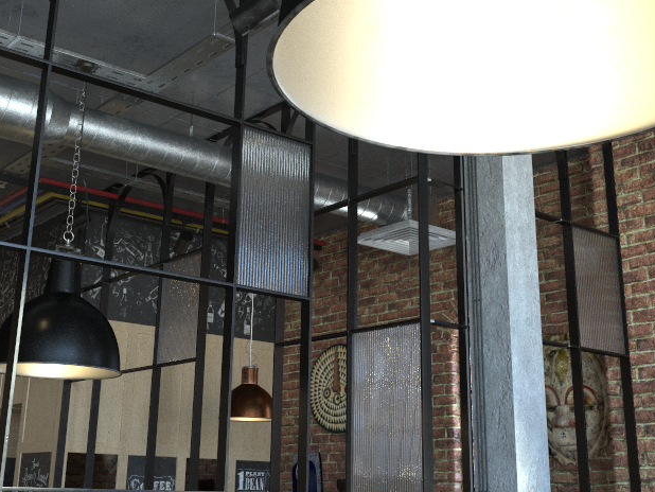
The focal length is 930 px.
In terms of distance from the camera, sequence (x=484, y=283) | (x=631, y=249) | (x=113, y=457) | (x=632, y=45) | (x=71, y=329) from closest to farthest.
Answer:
1. (x=632, y=45)
2. (x=71, y=329)
3. (x=484, y=283)
4. (x=631, y=249)
5. (x=113, y=457)

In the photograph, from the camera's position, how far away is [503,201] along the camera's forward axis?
3.82 m

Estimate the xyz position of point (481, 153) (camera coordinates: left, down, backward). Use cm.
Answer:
(-21, -12, -125)

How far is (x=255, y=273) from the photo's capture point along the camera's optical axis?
323cm

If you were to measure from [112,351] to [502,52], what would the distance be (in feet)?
8.89

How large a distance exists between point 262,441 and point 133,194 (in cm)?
212

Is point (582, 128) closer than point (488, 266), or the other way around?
point (582, 128)

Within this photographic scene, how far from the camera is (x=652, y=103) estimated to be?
1.15m

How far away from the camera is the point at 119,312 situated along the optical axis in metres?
6.47

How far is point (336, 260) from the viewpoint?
22.9 feet

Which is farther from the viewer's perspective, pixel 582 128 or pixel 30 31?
pixel 30 31

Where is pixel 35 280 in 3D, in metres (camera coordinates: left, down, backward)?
(2.15, 0.25, -6.83)

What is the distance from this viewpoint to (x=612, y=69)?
1195 mm

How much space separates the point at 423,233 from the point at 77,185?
3.08 meters

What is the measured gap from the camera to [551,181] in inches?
219

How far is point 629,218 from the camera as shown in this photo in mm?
4709

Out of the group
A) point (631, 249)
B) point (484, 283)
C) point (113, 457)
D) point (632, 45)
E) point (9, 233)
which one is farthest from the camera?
point (9, 233)

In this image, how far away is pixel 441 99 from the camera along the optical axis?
4.10ft

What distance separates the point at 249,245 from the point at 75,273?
92cm

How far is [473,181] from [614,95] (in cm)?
278

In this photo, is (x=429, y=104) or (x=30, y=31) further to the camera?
(x=30, y=31)

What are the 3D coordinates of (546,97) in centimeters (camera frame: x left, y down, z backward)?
(-29, -20, -124)

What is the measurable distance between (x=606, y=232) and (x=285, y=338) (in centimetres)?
324
